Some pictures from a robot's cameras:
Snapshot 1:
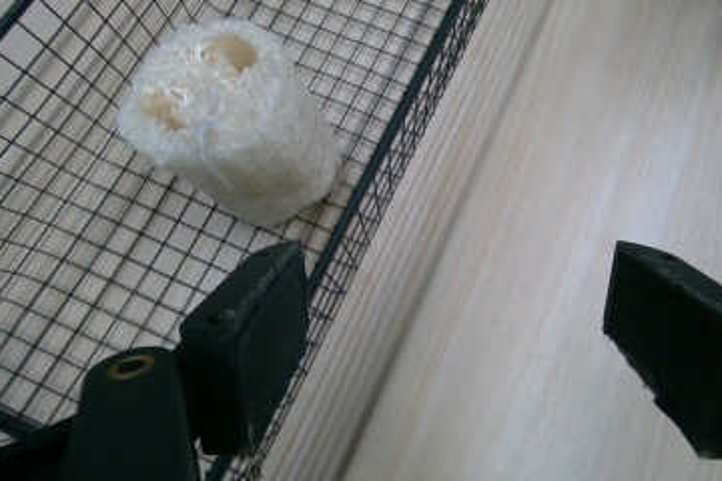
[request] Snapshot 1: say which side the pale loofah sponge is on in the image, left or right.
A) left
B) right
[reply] A
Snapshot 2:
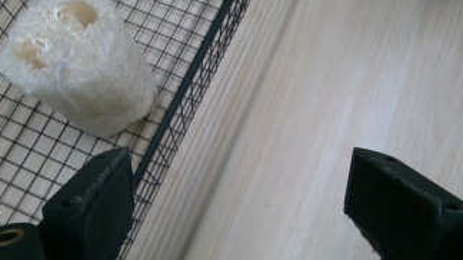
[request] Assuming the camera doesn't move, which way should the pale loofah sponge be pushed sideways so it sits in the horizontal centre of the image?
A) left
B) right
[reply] B
